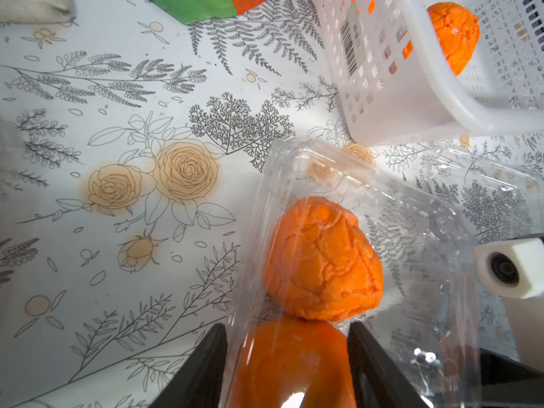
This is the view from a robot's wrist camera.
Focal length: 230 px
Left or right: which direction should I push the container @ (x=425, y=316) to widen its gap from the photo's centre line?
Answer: Right
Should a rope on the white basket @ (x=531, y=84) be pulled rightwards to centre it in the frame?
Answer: No
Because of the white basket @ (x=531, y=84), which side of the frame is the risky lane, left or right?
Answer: Right
